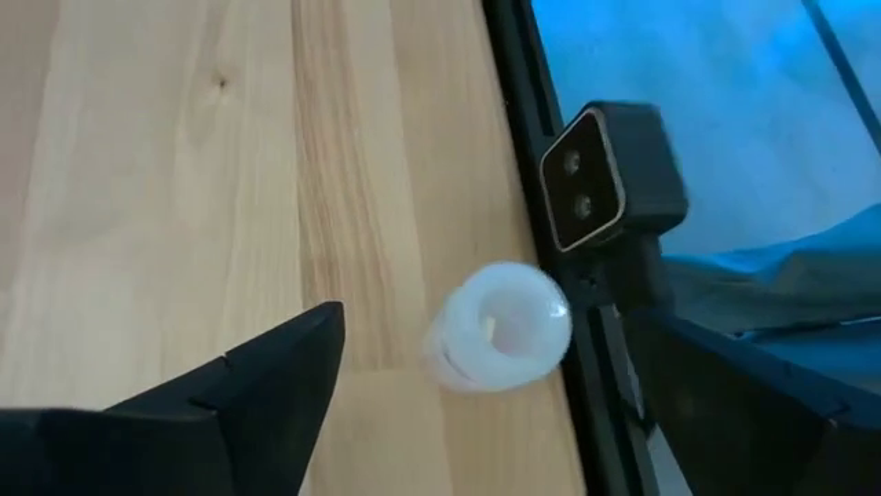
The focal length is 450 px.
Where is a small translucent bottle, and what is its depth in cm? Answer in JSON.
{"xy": [500, 335], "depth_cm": 11.7}
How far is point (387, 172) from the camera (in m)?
0.195
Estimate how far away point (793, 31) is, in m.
1.622
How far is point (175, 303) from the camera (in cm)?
16.0
